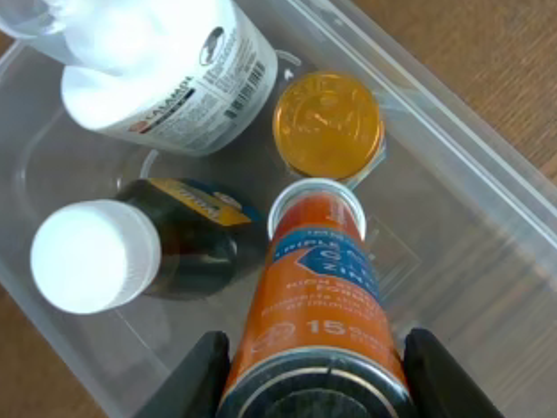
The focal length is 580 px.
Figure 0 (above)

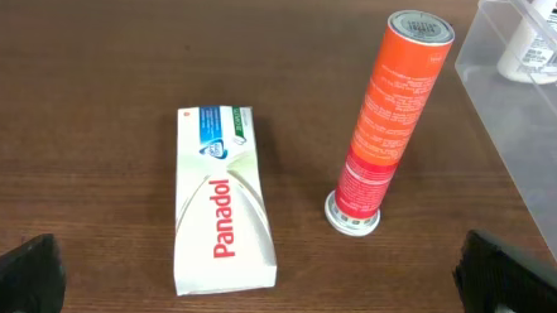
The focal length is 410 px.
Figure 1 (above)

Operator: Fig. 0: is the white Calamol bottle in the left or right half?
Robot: Left
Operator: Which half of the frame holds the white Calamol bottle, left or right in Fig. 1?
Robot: Right
